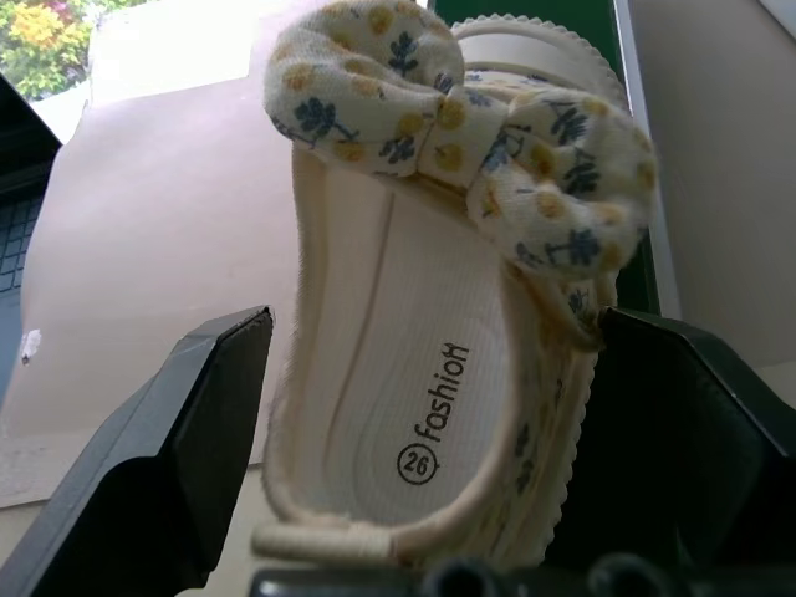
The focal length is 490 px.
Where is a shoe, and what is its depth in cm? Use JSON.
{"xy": [474, 214], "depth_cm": 8.2}
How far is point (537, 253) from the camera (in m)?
0.072
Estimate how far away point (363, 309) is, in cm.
10.0
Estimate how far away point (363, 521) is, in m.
0.085
